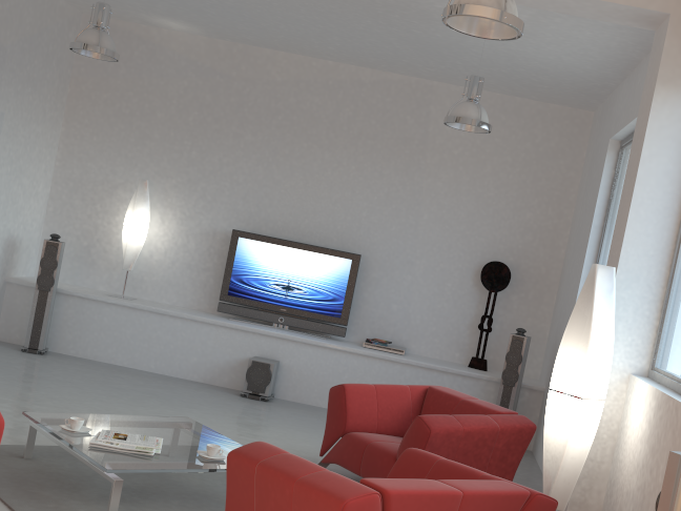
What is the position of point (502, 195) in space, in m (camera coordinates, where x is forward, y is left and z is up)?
(9.70, -1.70, 0.63)

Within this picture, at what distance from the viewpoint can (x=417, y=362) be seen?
29.9 feet

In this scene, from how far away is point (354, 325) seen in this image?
32.3 ft

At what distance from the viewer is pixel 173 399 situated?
8.30 metres

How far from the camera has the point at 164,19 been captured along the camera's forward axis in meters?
9.65

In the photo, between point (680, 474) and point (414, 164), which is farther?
point (414, 164)

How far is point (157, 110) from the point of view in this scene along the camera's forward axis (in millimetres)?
10135

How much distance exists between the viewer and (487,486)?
380cm

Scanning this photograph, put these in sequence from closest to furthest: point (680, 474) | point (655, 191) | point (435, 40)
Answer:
point (680, 474) → point (655, 191) → point (435, 40)

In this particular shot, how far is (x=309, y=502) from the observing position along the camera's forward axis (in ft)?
11.5

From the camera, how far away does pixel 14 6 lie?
8.81m

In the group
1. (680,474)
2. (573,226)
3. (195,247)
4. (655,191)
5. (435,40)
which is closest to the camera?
(680,474)

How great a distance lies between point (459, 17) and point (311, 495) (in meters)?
2.32

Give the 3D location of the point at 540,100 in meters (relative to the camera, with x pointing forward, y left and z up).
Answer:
(9.62, -2.07, 1.61)

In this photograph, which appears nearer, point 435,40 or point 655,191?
point 655,191

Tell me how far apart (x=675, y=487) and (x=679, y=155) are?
8.95ft

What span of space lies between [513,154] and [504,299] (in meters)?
1.52

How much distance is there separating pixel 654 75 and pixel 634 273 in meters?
1.19

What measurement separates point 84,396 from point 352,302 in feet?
10.4

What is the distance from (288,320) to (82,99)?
3240 mm

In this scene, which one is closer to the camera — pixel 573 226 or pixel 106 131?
pixel 573 226

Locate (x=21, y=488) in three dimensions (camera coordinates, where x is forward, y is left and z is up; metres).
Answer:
(5.03, 1.69, -1.24)

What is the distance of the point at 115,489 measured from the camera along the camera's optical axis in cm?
469
